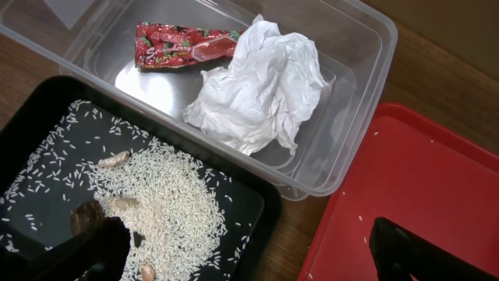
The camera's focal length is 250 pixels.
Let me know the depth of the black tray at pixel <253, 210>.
Roughly 0.286 meters.
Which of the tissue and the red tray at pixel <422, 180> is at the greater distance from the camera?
The red tray.
